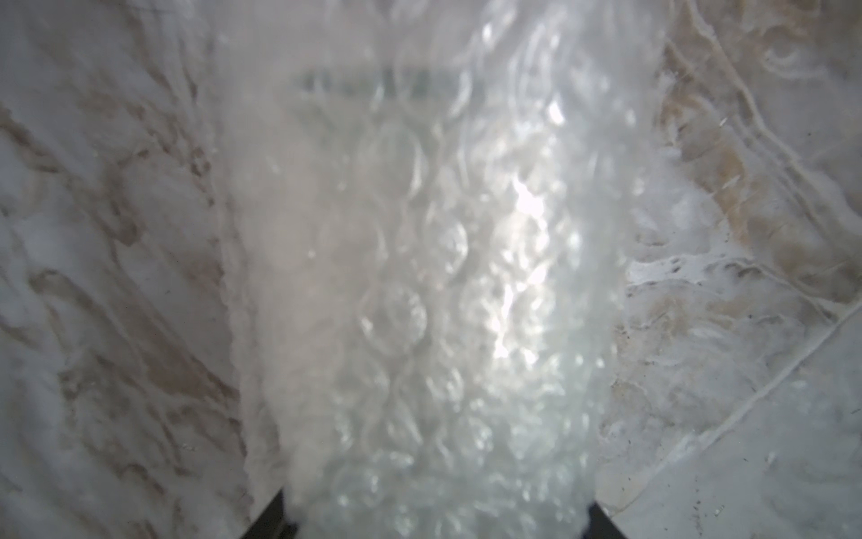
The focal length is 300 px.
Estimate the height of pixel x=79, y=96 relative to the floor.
0.0 inches.

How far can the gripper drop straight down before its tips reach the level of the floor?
0.9 inches.

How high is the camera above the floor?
4.1 inches.

